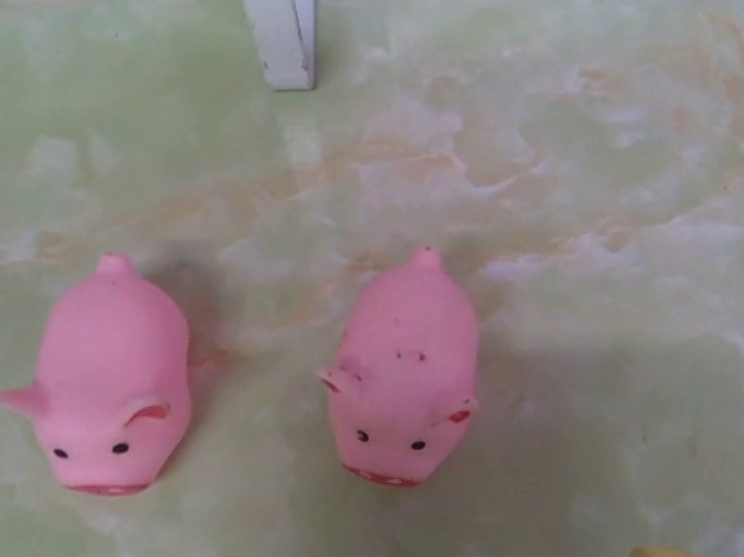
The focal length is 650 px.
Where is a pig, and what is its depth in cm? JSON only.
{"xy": [108, 404], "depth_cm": 12.7}
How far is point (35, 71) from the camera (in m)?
0.18
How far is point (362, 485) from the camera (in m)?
0.15
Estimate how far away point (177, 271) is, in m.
0.16
